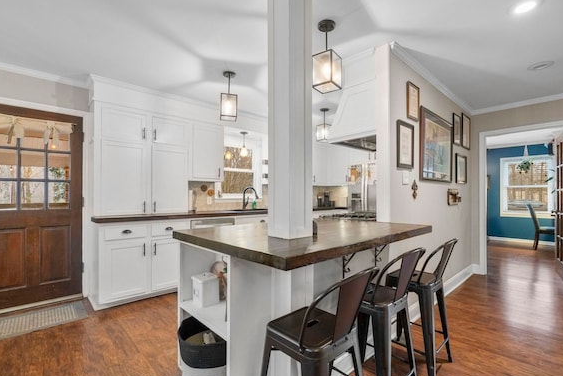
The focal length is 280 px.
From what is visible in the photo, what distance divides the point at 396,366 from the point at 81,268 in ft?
11.4

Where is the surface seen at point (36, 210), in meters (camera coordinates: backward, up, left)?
(-3.19, -0.25, 2.63)

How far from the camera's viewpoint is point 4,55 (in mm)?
2874

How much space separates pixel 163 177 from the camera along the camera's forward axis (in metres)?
3.67

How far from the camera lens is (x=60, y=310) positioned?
3043 mm

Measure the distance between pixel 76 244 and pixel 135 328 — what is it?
1448 millimetres

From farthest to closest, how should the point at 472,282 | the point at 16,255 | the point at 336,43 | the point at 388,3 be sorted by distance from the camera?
the point at 472,282, the point at 16,255, the point at 336,43, the point at 388,3

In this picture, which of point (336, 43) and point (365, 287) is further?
point (336, 43)

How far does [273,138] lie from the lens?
1.60 metres

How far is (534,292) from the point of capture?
334 cm

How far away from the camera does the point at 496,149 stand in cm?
709

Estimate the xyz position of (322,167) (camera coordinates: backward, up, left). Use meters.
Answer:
(-5.60, 0.40, -0.82)

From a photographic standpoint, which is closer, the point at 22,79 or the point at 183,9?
the point at 183,9

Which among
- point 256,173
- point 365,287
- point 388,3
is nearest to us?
point 365,287

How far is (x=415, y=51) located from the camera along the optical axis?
8.50 ft

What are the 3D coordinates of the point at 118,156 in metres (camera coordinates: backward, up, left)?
(-3.34, 0.35, 1.85)

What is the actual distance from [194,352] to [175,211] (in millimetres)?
2509

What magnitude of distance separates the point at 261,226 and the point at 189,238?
0.59 metres

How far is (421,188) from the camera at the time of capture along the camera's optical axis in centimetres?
284

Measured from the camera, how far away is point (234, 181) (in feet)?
15.4

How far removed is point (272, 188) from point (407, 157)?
62.8 inches

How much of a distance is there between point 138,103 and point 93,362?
2702mm
